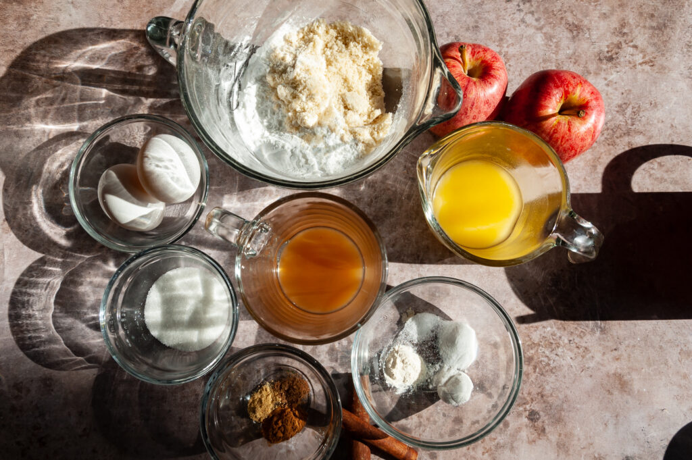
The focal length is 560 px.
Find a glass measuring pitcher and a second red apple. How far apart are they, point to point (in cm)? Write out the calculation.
Glass measuring pitcher: at (505, 202), depth ~ 43.0 cm
Second red apple: at (474, 84), depth ~ 42.6 cm
Offset across the image ~ 9.3 cm
Depth offset = 43.0 - 42.6 = 0.4 cm
Straight-line distance = sqrt(offset across the image**2 + depth offset**2) = sqrt(9.3**2 + 0.4**2) = 9.3 cm
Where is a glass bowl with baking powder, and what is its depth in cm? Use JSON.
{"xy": [438, 364], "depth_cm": 43.9}
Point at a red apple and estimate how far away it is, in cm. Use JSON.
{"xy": [558, 111], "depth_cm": 43.8}
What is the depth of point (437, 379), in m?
0.44
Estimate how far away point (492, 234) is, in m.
0.43
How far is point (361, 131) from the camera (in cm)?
40.1
